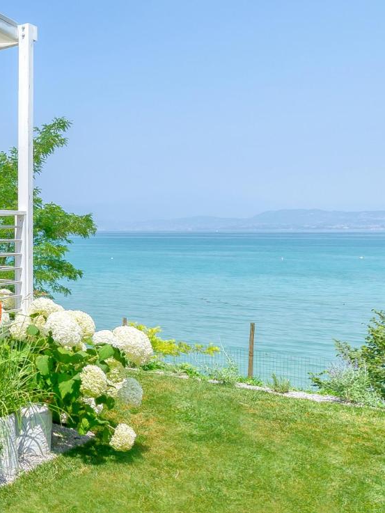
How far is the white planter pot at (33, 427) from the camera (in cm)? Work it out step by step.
Edges: (35, 404), (35, 455)
True size ~ 38.1 cm
Size in the image = 455 - 404 = 51 px
Focal length ~ 540 px
Distance from the camera = focal length * true size / size in the image = 540 * 38.1 / 51 = 403.4 cm
